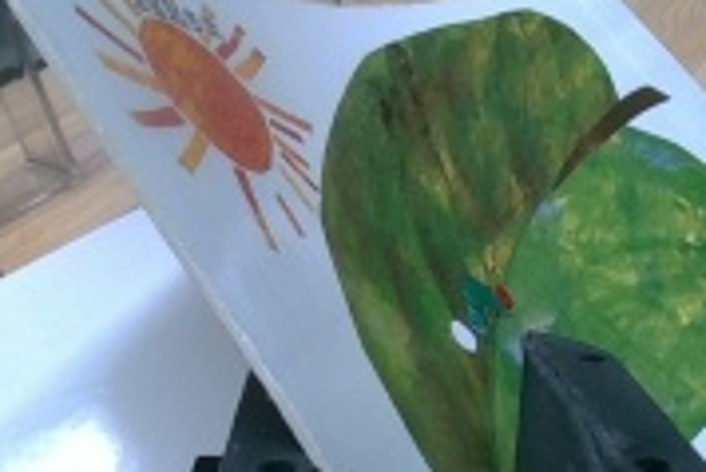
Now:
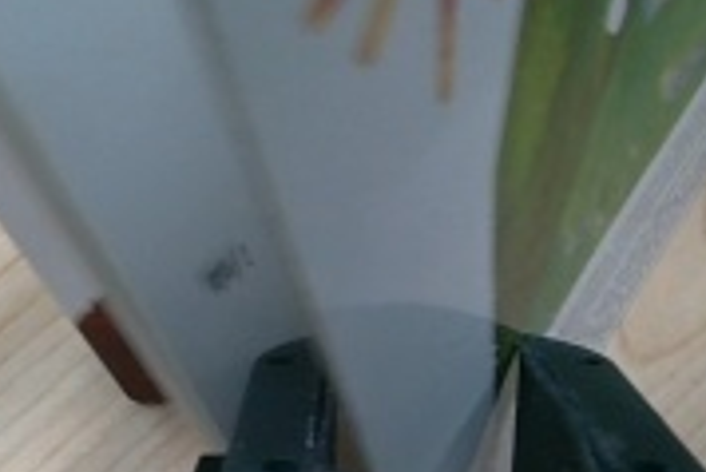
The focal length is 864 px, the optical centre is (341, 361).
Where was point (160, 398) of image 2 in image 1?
out of view
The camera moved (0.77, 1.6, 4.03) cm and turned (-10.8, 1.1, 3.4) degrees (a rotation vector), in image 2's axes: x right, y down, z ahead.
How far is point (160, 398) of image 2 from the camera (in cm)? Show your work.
Same point in image 1: out of view, so can't triangulate
Estimated depth ≈ 16.0 cm
